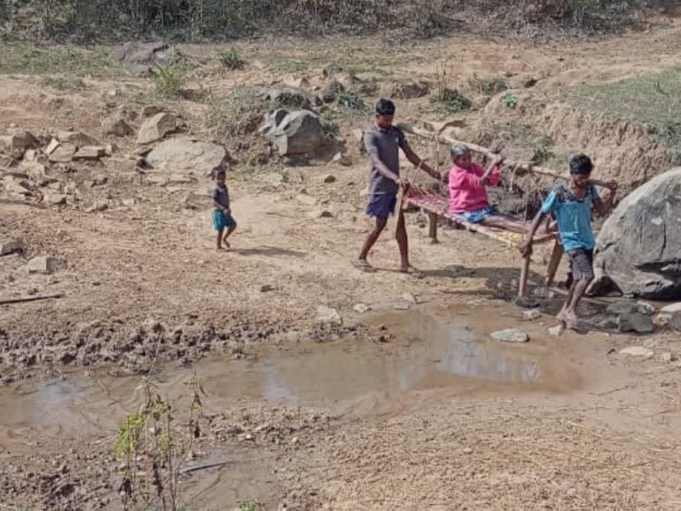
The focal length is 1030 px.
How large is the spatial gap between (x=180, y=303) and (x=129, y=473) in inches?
121

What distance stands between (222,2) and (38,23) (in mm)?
2828

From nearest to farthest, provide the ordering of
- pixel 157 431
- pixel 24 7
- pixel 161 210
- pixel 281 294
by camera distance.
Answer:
pixel 157 431 < pixel 281 294 < pixel 161 210 < pixel 24 7

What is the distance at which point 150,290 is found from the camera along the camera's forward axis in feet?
25.5

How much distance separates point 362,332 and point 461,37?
10344mm

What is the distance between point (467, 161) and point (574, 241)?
1.43 metres

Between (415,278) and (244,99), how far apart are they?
4.16 m

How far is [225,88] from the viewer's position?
13169mm

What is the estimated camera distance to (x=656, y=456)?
5.34m

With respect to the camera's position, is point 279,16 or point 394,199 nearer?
point 394,199

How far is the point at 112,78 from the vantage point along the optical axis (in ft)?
44.5

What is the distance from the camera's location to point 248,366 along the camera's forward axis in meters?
6.74

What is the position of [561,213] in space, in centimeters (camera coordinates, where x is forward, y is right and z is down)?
(734, 159, -31)

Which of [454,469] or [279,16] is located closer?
[454,469]

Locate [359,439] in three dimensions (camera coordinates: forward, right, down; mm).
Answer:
(5585, 105, 1002)

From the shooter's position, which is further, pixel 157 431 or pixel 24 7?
pixel 24 7

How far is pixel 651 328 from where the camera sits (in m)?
7.35

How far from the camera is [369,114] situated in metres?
12.1

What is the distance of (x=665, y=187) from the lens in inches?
316

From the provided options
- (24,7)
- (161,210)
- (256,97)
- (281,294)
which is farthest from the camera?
(24,7)

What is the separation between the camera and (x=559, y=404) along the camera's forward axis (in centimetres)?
612

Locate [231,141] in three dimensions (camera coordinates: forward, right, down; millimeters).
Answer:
(11341, -1196, -1251)

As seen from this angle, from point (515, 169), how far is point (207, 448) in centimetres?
460
